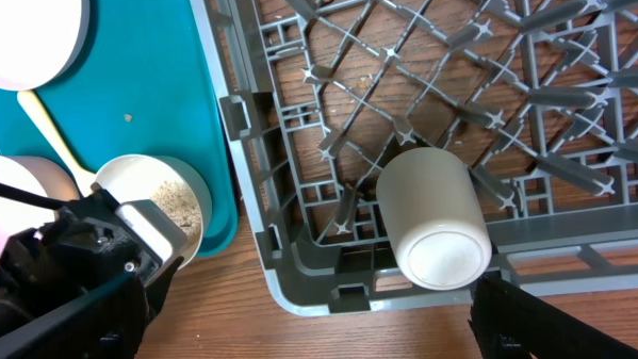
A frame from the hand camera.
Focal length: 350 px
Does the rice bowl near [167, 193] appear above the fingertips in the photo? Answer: Yes.
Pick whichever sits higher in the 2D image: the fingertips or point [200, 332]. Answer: In the 2D image, the fingertips appear higher than point [200, 332].
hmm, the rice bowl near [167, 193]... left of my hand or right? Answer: Pretty sure it's left.
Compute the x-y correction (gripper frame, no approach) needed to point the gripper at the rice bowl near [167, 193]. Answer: Go 14 cm left and 10 cm down.
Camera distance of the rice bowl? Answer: 35 cm from the camera.
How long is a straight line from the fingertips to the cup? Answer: 13 cm, roughly.
